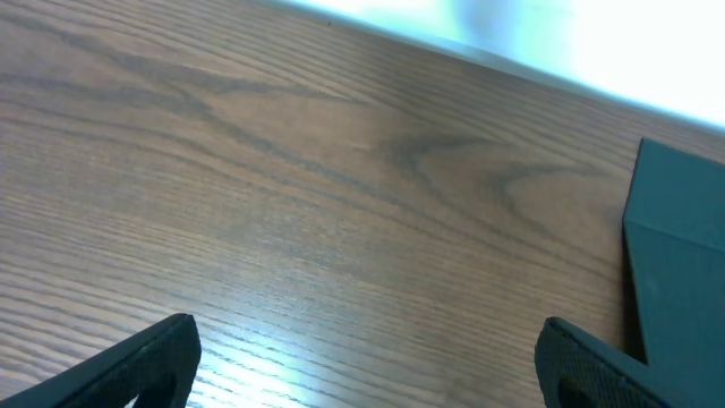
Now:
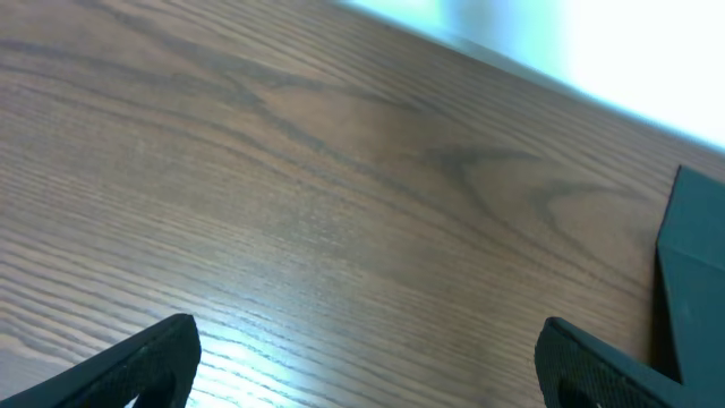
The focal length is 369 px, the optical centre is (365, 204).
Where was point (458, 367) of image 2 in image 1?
[422, 360]
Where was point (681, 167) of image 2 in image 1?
[643, 139]
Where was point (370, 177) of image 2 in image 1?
[321, 174]
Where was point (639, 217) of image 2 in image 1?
[602, 194]
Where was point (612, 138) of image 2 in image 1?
[568, 116]
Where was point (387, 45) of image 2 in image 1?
[331, 42]
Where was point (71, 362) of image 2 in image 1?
[37, 376]
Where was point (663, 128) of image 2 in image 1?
[621, 101]
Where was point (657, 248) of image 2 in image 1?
[623, 225]
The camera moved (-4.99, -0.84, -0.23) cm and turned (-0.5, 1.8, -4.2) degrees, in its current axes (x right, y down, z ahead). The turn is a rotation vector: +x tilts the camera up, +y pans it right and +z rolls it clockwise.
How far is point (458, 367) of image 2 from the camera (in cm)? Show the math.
In image 1: (422, 360)
Lens distortion: small
Without the rotation = (422, 360) rotated by (0.5, -1.8, 4.2) degrees = (399, 359)
Shift in x = 399 - 458 = -59 px
Pixels from centre = 399 - 365 = 34 px
Depth = (focal length × move right - pixels from centre × move ahead) / shift = (369 × (-4.99) - 34 × (-0.23)) / (-59) = (-1841.31 - (-7.82)) / (-59) = -1833.49 / (-59) = 31.1 cm
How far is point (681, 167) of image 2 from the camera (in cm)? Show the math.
In image 1: (643, 139)
Lens distortion: small
Without the rotation = (643, 139) rotated by (0.5, -1.8, 4.2) degrees = (630, 157)
Shift in x = 630 - 681 = -51 px
Pixels from centre = 630 - 365 = 265 px
Depth = (focal length × move right - pixels from centre × move ahead) / shift = (369 × (-4.99) - 265 × (-0.23)) / (-51) = (-1841.31 - (-60.95)) / (-51) = -1780.36 / (-51) = 34.9 cm
